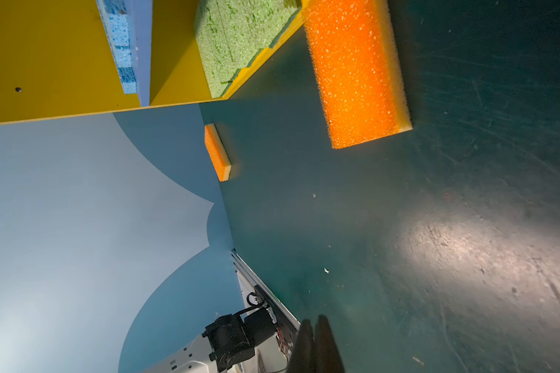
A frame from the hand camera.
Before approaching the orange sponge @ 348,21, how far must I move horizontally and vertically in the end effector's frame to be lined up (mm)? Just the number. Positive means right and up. [30, 107]
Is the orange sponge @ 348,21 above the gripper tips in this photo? yes
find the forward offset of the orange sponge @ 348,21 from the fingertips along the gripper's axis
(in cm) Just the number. 14.7
